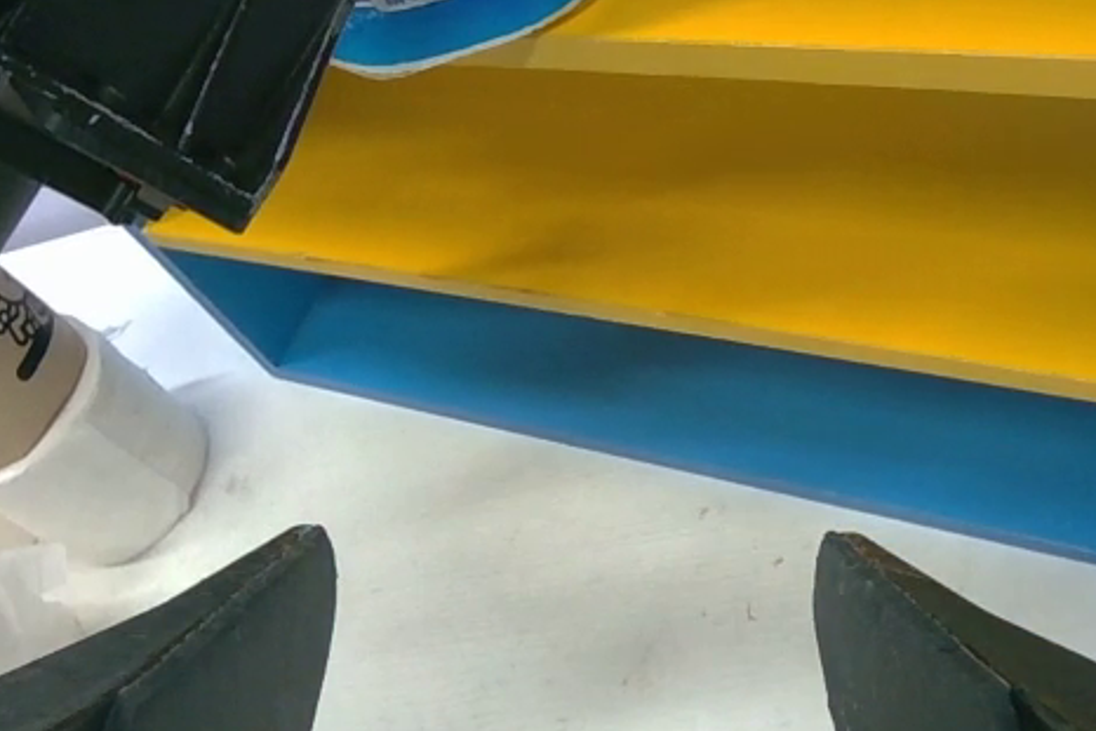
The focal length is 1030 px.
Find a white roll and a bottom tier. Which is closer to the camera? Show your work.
White roll: at (97, 490), depth ≈ 55.1 cm
Bottom tier: at (1052, 473), depth ≈ 45.4 cm
Comparison: 45.4 < 55.1
Closer: bottom tier
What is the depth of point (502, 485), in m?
0.551
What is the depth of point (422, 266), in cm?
44.6
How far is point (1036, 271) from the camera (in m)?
0.357
